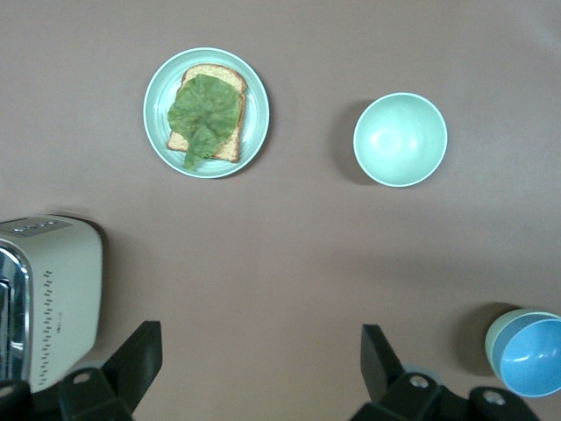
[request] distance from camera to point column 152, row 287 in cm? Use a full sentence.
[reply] From the lens, point column 152, row 287 is about 59.9 cm away.
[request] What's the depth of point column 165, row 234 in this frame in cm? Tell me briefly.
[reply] The depth of point column 165, row 234 is 58.5 cm.
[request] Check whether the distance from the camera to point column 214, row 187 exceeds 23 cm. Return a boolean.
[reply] True
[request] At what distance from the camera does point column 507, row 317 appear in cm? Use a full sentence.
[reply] From the lens, point column 507, row 317 is about 54.4 cm away.
